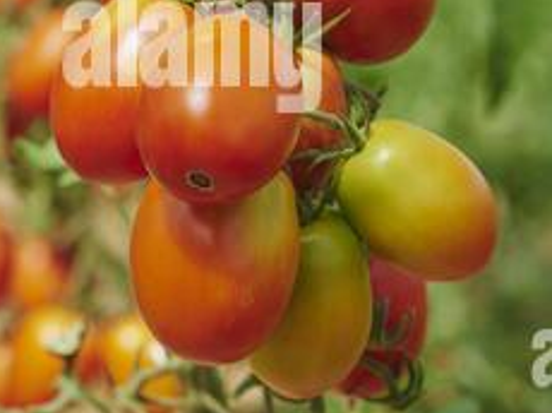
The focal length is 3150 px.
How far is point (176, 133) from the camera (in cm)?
68.4
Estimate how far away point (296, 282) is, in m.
0.730
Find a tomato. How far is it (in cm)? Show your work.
Pixel: (320, 315)
Opposite edges: (294, 397), (346, 224)
Apparent size = sqrt((346 - 294)^2 + (397 - 224)^2) = 181 px
Real size: about 4.2 cm
Distance from the camera = focal length * real size / apparent size = 3150 * 4.2 / 181 = 73.1 cm
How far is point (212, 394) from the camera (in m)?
0.895
